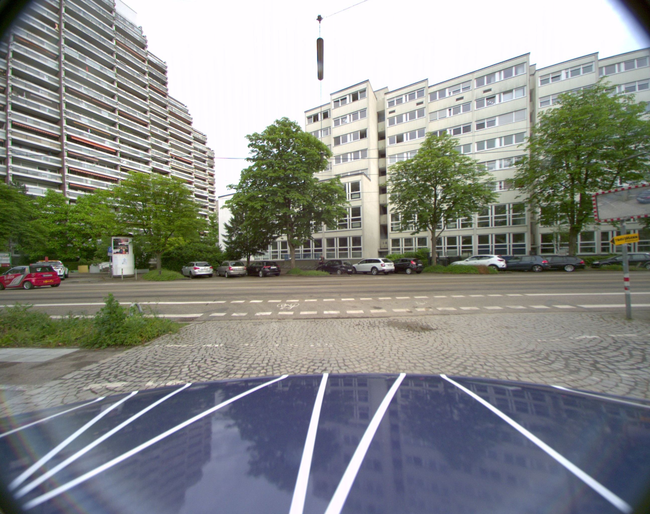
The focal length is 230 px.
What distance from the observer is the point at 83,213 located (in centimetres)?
3229

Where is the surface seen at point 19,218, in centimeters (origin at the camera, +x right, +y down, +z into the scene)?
(-3011, -400, 2243)

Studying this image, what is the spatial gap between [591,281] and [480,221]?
19.1 m

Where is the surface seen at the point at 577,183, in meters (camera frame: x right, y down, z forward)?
(21.75, -6.60, 19.76)

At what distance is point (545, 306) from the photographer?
24.6 feet

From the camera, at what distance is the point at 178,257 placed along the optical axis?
26568 mm

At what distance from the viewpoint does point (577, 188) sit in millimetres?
18882

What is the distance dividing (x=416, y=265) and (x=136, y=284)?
22.1 meters

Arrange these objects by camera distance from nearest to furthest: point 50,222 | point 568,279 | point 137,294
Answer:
1. point 137,294
2. point 568,279
3. point 50,222

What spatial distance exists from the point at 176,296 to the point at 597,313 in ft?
51.7

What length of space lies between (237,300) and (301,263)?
824 inches

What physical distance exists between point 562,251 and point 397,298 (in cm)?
3008

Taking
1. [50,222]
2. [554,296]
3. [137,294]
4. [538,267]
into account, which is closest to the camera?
[554,296]

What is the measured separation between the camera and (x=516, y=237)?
31799 mm

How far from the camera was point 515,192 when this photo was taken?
92.6 feet

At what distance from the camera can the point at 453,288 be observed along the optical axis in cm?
1163

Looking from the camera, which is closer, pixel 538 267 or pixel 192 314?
pixel 192 314

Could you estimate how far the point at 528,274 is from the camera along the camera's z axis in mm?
18665

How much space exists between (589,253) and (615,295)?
2882 centimetres

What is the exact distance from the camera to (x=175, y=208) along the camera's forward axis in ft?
74.2

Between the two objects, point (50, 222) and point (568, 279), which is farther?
point (50, 222)

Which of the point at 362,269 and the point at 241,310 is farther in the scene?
the point at 362,269

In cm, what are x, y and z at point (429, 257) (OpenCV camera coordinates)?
(1171, -23, 2591)
